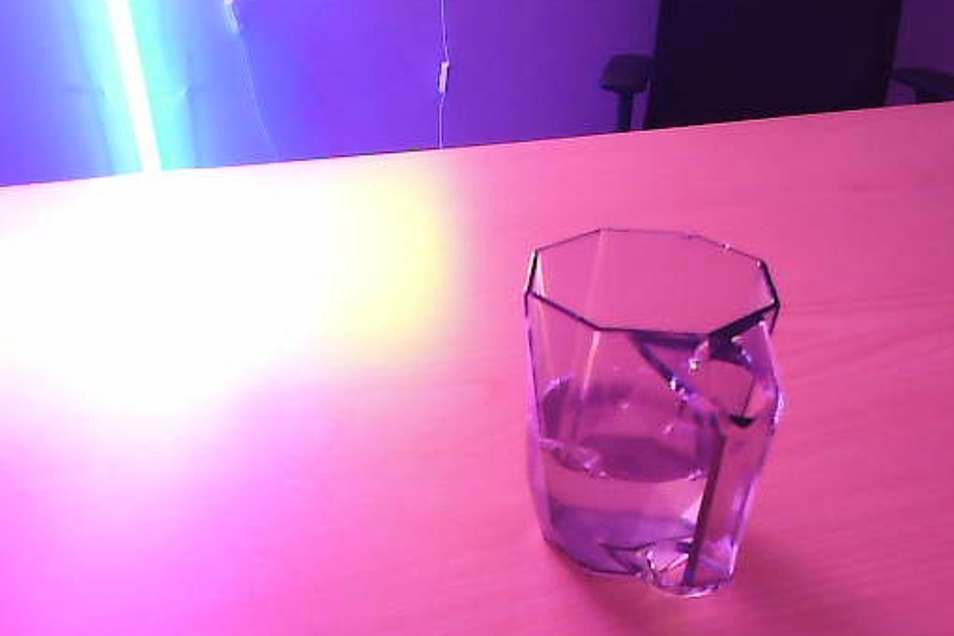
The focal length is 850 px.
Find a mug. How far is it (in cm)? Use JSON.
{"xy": [653, 408], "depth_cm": 24.2}
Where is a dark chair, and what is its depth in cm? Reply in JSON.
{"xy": [775, 42], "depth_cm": 164.6}
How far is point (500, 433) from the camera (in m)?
0.377
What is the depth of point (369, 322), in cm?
46.4
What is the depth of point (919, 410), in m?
0.397
